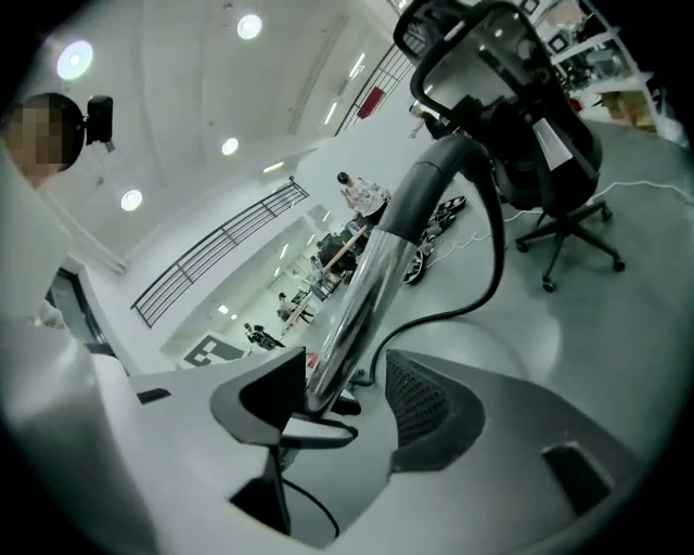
Query: What depth would a depth sensor at the camera report for the spot at column 468, row 358? (Unit: centimeters)
Result: 68
Query: If you measured straight from the spot at column 341, row 211 to the spot at column 235, row 248 with a ruler, what would you get? (Unit: centimeters)
Result: 343
Query: Can you tell how far the spot at column 332, row 198 is from the camera? (Unit: centimeters)
Result: 516
Query: What is the true 3D distance from the spot at column 332, row 198 to the spot at column 247, row 215? (Unit: centimeters)
Result: 275
